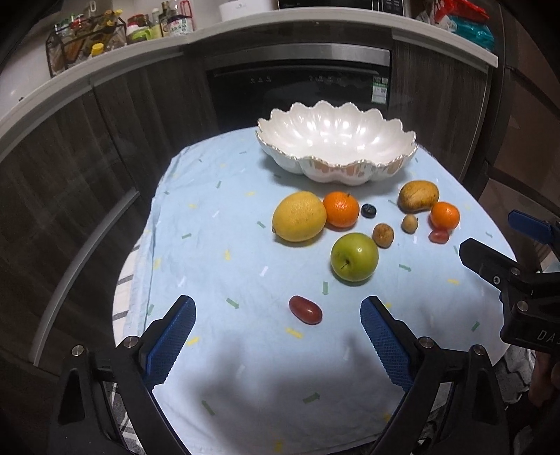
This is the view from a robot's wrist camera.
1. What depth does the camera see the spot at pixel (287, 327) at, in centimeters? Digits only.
18.7
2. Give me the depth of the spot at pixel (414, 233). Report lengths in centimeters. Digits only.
24.3
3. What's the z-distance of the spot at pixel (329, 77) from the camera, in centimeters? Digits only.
48.3
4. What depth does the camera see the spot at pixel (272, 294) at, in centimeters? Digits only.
21.1
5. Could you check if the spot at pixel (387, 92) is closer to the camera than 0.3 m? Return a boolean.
false
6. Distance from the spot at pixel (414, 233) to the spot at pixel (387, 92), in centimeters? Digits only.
48.2
